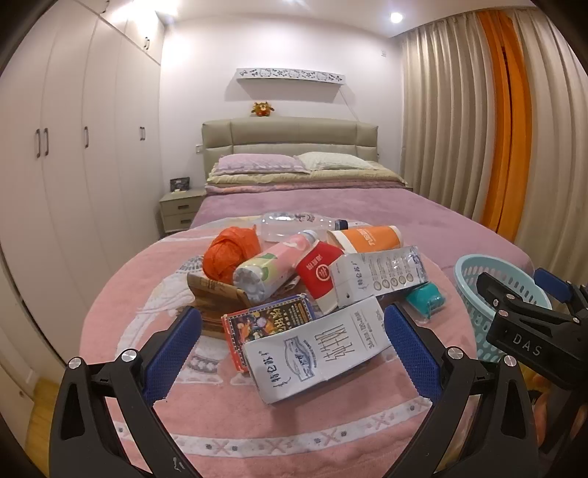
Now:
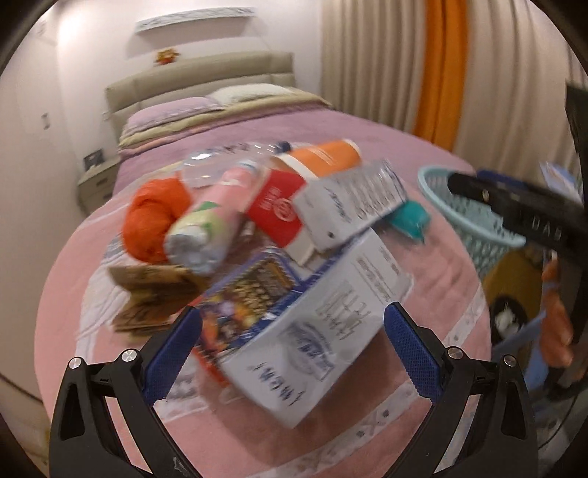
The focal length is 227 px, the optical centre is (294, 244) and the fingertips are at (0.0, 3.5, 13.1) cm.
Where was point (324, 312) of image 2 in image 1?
[320, 339]
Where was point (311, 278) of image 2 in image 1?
[319, 317]
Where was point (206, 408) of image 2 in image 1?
[217, 383]
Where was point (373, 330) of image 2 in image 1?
[352, 363]
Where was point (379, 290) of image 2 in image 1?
[366, 338]
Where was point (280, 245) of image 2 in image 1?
[314, 297]
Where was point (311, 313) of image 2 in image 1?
[311, 336]
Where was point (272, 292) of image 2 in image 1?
[294, 321]
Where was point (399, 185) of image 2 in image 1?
[421, 269]
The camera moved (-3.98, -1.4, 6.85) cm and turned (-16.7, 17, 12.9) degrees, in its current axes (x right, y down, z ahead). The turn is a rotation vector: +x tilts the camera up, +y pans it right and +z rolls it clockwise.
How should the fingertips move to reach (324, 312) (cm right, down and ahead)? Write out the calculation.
Same point in image 1: (320, 339)
Lens distortion: small
Without the rotation = (320, 339) rotated by (16.7, -17, -12.9) degrees = (265, 268)
Disparity in x = 265 - 324 = -59 px
Pixels from centre = 265 - 294 = -29 px
Depth = (focal length * move right - pixels from centre * move ahead) / disparity = (227 * (-3.98) - (-29) * 6.85) / (-59) = (-903.46 - (-198.65)) / (-59) = -704.81 / (-59) = 11.9 cm
Right of the camera = (x - centre x) * depth / focal length = (324 - 294) * 11.9 / 227 = 1.6 cm
Down from the camera = (y - centre y) * depth / focal length = (312 - 244) * 11.9 / 227 = 3.6 cm
Offset = (right, down, depth) - fingertips = (1.6, 3.6, 11.9) - (0.0, 3.5, 13.1) = (1.6, 0.1, -1.2) cm
If I closed now, would that point be between the fingertips? yes
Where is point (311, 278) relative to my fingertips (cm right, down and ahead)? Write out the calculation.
Same point in image 1: (319, 317)
Lens distortion: small
Without the rotation = (319, 317) rotated by (16.7, -17, -12.9) degrees = (259, 249)
Disparity in x = 259 - 311 = -52 px
Pixels from centre = 259 - 294 = -35 px
Depth = (focal length * move right - pixels from centre * move ahead) / disparity = (227 * (-3.98) - (-35) * 6.85) / (-52) = (-903.46 - (-239.75)) / (-52) = -663.71 / (-52) = 12.8 cm
Right of the camera = (x - centre x) * depth / focal length = (311 - 294) * 12.8 / 227 = 1.0 cm
Down from the camera = (y - centre y) * depth / focal length = (278 - 244) * 12.8 / 227 = 1.9 cm
Offset = (right, down, depth) - fingertips = (1.0, 1.9, 12.8) - (0.0, 3.5, 13.1) = (1.0, -1.6, -0.3) cm
If I closed now, would that point be between the fingertips? maybe
